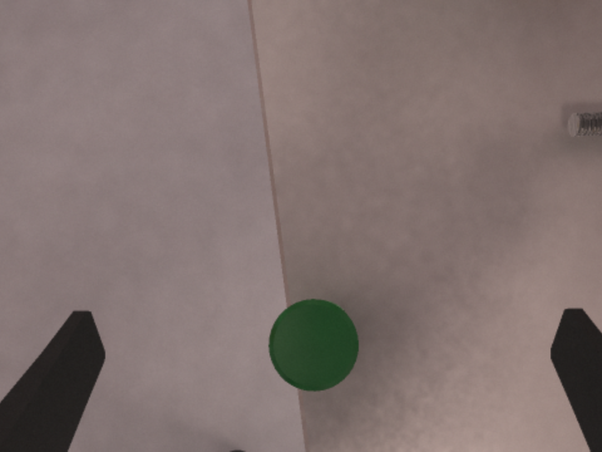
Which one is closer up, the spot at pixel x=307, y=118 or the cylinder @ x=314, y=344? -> The cylinder @ x=314, y=344.
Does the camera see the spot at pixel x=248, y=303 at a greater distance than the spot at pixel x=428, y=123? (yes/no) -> Yes.
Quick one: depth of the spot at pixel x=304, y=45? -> 23.4cm.
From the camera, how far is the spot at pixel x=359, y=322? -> 21.4cm.
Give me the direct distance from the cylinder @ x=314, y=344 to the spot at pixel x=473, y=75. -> 15.7cm.
